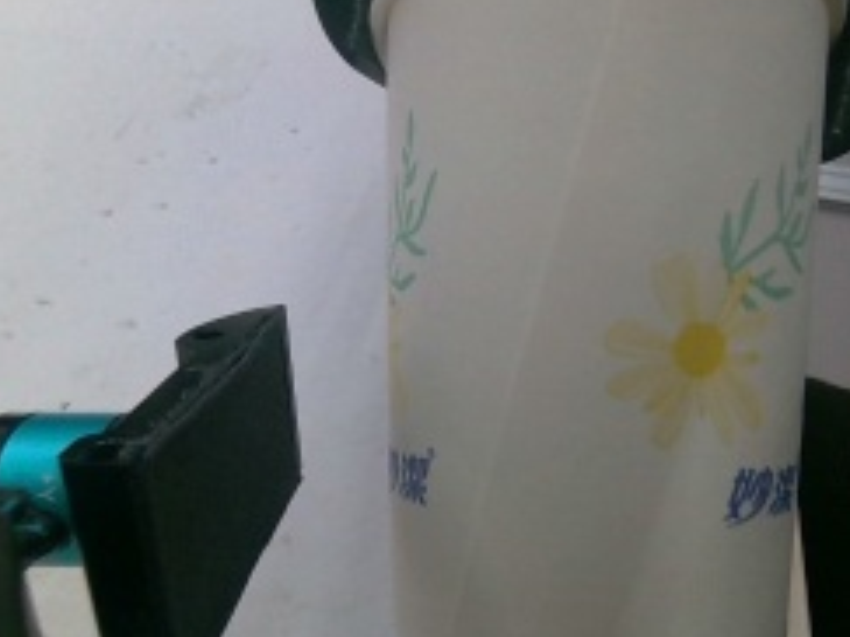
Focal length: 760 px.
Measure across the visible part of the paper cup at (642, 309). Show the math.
Physical size ≈ 5.4 cm
Edges: (393, 309), (806, 309)
Size in pixels = 806 - 393 = 413 px
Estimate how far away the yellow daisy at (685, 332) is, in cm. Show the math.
Physical size ≈ 1.9 cm
Edges: (685, 260), (685, 421)
Size in pixels = 421 - 260 = 161 px
Distance = focal length * physical size / size in pixels = 760 * 1.9 / 161 = 9.0 cm
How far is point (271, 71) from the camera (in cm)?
32.4
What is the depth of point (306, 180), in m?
0.282
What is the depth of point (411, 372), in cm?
10.0
